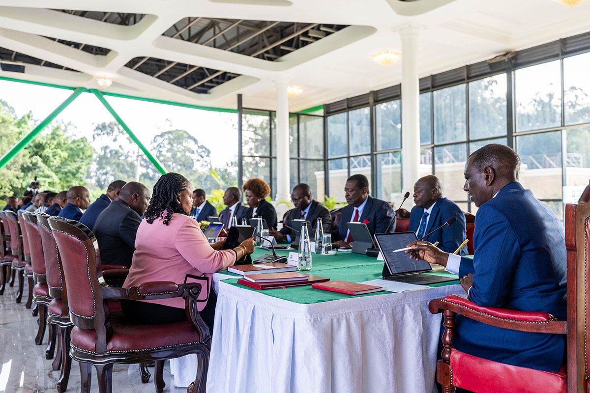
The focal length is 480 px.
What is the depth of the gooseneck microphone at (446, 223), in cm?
251.3
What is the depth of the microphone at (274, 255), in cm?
314.3
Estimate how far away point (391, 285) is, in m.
2.248
